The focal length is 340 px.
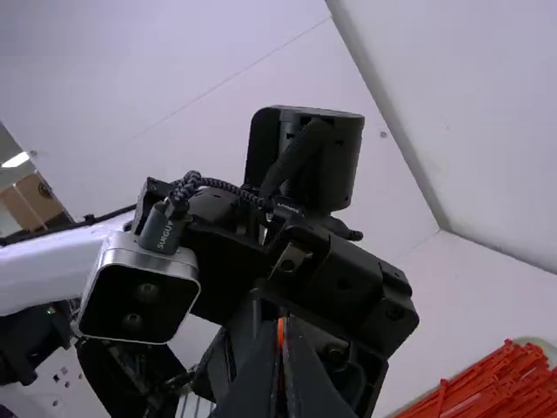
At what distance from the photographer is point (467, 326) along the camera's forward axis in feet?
1.923

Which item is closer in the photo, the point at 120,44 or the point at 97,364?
the point at 120,44

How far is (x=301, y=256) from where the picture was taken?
0.474 ft

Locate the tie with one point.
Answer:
[279, 329]

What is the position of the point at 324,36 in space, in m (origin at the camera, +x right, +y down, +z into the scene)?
(0.106, -0.421, 0.808)

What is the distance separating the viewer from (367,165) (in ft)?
2.861

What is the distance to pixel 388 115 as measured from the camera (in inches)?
34.30

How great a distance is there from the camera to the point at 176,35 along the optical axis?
0.772m

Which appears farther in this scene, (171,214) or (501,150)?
(501,150)

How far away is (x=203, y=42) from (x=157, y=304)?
2.564 feet

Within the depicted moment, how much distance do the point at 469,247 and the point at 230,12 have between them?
0.773m

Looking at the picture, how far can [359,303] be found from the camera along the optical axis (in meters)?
0.146

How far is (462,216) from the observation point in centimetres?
83.1

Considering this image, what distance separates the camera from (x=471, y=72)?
0.559m

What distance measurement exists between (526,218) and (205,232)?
26.45 inches

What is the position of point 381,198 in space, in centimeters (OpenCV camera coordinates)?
(26.6, -3.9, 89.1)

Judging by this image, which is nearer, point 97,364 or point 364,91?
point 364,91

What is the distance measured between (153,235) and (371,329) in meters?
0.098
